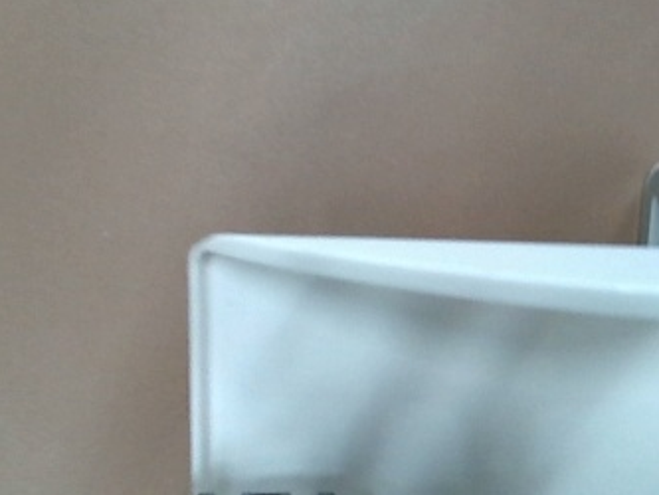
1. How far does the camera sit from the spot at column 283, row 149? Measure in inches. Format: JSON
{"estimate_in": 12.3}
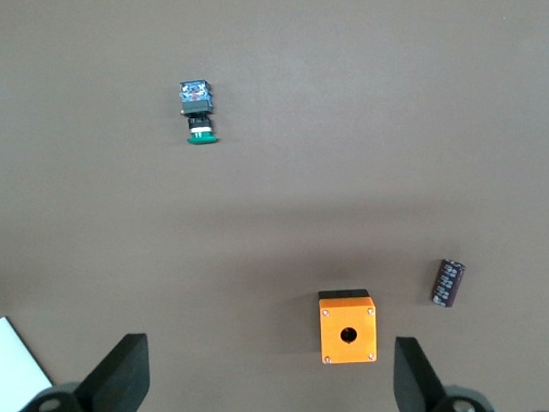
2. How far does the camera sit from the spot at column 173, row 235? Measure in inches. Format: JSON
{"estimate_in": 23.8}
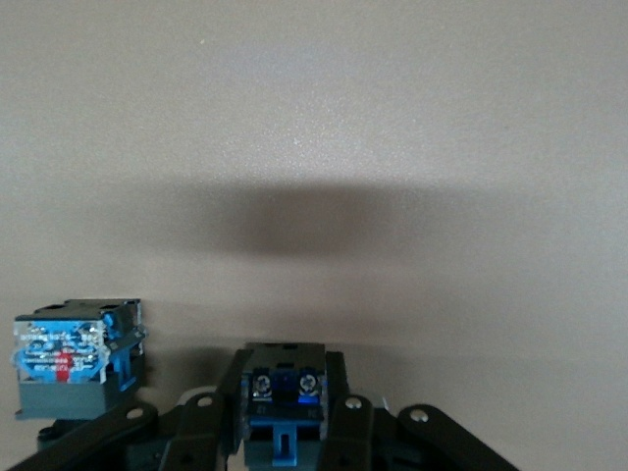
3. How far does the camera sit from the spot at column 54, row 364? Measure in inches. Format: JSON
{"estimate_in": 5.4}
